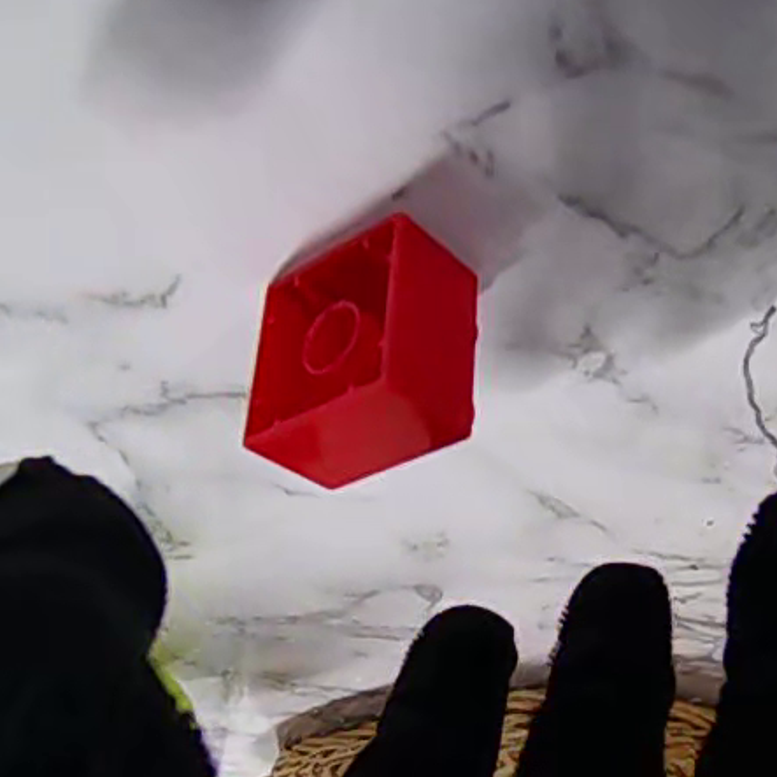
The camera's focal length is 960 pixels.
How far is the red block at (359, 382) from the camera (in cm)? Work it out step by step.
Real size ≈ 3.9 cm
Edges: (356, 479), (366, 230)
Size in pixels = √((366 − 356)² + (479 − 230)²) = 249 px
Depth = focal length × real size ÷ size in pixels = 960 × 3.9 ÷ 249 = 15.0 cm
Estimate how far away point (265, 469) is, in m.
0.22
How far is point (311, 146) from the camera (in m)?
0.14
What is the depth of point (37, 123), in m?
0.13
